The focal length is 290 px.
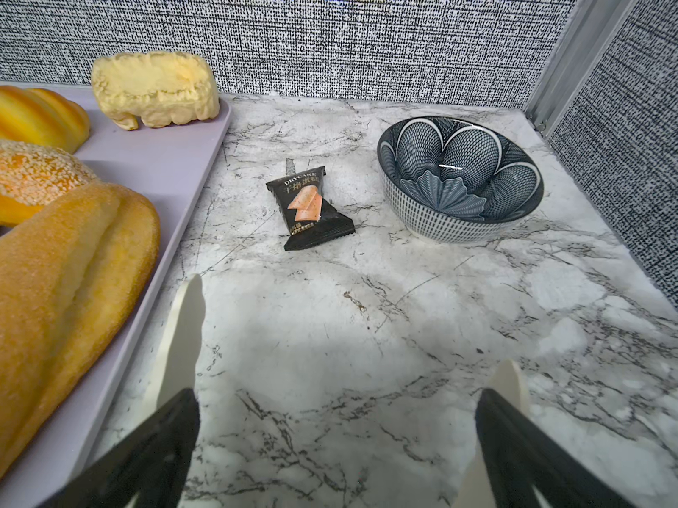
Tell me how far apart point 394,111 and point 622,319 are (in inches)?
11.77

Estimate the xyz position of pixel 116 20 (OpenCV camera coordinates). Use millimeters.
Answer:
(-272, -269, 337)

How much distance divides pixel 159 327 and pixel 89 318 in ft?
0.118

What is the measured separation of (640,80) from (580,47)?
77 millimetres

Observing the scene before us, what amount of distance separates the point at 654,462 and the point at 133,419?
0.888 ft

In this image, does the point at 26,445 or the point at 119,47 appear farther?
the point at 119,47

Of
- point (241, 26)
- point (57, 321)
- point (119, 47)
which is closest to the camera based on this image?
point (57, 321)

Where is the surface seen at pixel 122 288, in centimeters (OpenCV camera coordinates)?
(-12.5, 1.9, 16.4)

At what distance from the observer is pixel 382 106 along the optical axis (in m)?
0.367

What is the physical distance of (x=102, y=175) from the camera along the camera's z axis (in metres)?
0.252

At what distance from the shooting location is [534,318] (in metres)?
0.196

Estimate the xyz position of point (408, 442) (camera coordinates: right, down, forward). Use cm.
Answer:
(3.6, 9.2, 15.1)

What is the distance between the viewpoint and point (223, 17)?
1.064 ft

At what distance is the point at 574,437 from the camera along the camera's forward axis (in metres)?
0.156

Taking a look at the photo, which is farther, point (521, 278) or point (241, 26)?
point (241, 26)

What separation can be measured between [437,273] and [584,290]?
4.30 inches

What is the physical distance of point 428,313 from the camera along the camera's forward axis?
7.65 inches

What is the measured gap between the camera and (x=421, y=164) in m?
0.248

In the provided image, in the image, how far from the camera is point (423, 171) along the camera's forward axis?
249 mm

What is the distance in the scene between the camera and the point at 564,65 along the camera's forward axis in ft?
1.112

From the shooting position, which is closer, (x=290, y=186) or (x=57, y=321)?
(x=57, y=321)

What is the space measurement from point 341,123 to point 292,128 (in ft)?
0.194

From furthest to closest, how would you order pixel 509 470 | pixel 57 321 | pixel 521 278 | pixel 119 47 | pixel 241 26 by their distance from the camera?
pixel 119 47 > pixel 241 26 > pixel 521 278 > pixel 57 321 > pixel 509 470
